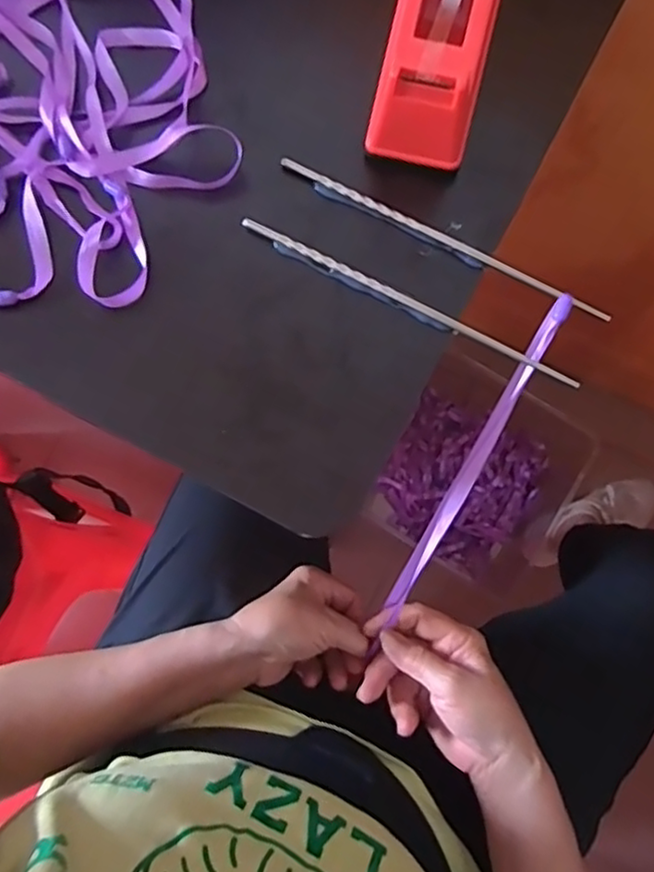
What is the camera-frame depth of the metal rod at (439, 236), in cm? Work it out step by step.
Edges: (280, 159), (603, 321)
Real size parallel to the image plane: about 22.3 cm
Apparent size = sqrt((603 - 280)^2 + (321 - 159)^2) = 361 px
Focal length: about 660 px
Depth = focal length * real size / apparent size = 660 * 22.3 / 361 = 40.8 cm
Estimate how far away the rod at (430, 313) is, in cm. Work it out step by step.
Edges: (242, 223), (573, 388)
Real size parallel to the image plane: about 22.3 cm
Apparent size = sqrt((573 - 242)^2 + (388 - 223)^2) = 370 px
Depth = focal length * real size / apparent size = 660 * 22.3 / 370 = 39.8 cm
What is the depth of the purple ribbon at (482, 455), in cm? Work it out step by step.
Edges: (569, 296), (385, 624)
Real size parallel to the image plane: about 24.7 cm
Apparent size = sqrt((569 - 385)^2 + (624 - 296)^2) = 376 px
Depth = focal length * real size / apparent size = 660 * 24.7 / 376 = 43.4 cm
